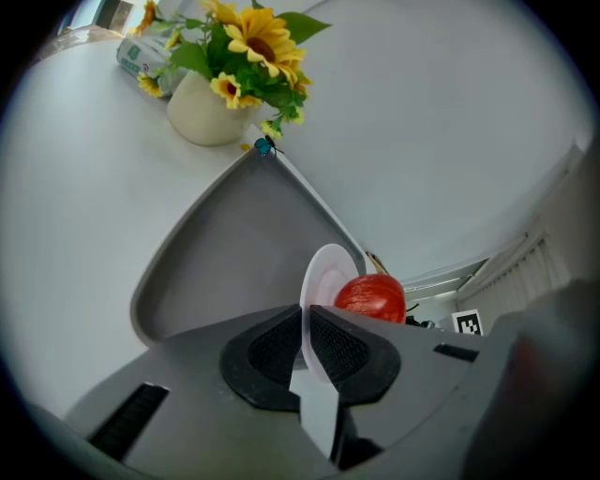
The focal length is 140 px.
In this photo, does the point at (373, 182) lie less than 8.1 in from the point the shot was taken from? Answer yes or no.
No
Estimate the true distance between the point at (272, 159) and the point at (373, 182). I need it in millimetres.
394 mm
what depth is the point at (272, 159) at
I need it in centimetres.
20.6 cm
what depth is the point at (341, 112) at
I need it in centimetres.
28.7 cm
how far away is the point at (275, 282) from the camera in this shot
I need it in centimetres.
15.5 cm
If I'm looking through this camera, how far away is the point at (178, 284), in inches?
3.3 in
